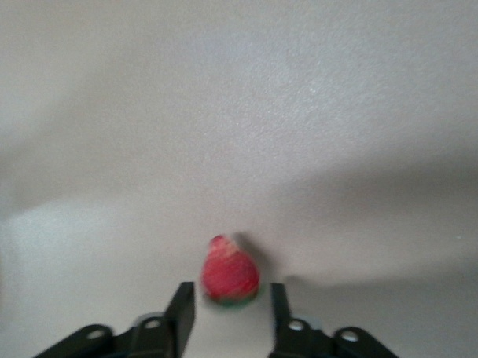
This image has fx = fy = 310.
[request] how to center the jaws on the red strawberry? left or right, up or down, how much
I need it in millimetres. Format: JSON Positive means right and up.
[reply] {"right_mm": -1, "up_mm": 17}
